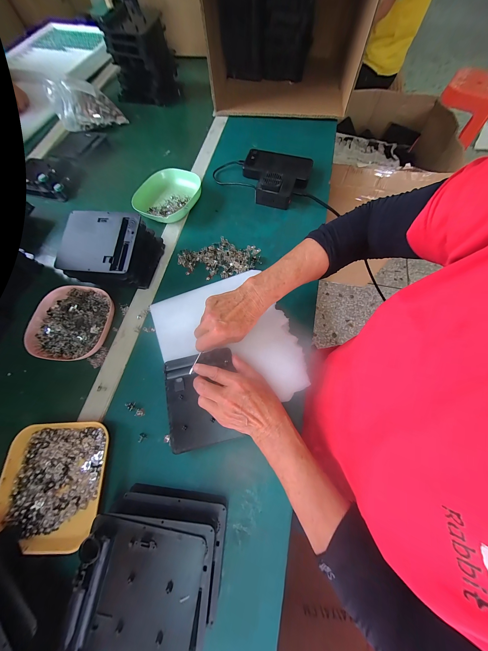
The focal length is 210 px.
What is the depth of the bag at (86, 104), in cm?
54.6
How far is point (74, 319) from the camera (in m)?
0.351
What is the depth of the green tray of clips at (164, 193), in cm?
46.1
